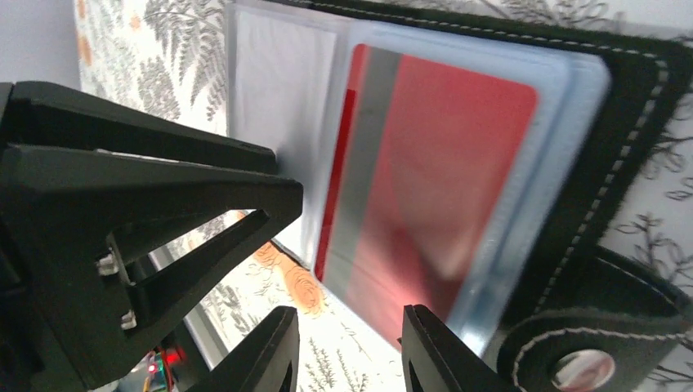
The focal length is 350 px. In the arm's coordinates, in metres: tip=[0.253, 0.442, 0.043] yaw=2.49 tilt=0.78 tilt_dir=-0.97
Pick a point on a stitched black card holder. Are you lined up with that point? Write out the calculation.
Stitched black card holder: at (566, 314)
Spot straight below the gripper: (399, 297)
Offset right in the picture ≈ 0.044 m
Offset up in the picture ≈ 0.010 m, after correcting for the viewing angle (in raw pixels, the point is below the landing spot)
Picture right, in the arm's axes = (cos(yaw), sin(yaw)) = (cos(2.49), sin(2.49)) = (-0.795, 0.606)
Picture up, in the arm's axes = (-sin(yaw), cos(yaw)) = (-0.606, -0.795)
Move = offset right · picture right + offset up · picture up = 0.044 · (-0.795, 0.606) + 0.010 · (-0.606, -0.795) = (-0.041, 0.019) m
Target = tip + move = (0.253, 0.442) + (-0.041, 0.019) = (0.212, 0.461) m
Length of the move = √((-0.041)² + 0.019²) = 0.045 m
Lined up (within 0.02 m)? 0.045 ≥ 0.02, so no
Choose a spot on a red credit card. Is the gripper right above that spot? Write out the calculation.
Red credit card: at (436, 118)
Spot straight below the gripper: (399, 297)
Offset right in the picture ≈ 0.012 m
Offset up in the picture ≈ 0.054 m
Picture right, in the arm's axes = (cos(yaw), sin(yaw)) = (cos(2.49), sin(2.49)) = (-0.795, 0.606)
Picture up, in the arm's axes = (-sin(yaw), cos(yaw)) = (-0.606, -0.795)
Move = offset right · picture right + offset up · picture up = 0.012 · (-0.795, 0.606) + 0.054 · (-0.606, -0.795) = (-0.042, -0.036) m
Target = tip + move = (0.253, 0.442) + (-0.042, -0.036) = (0.211, 0.406) m
Length of the move = √((-0.042)² + (-0.036)²) = 0.055 m
Lined up (within 0.02 m)? 0.055 ≥ 0.02, so no
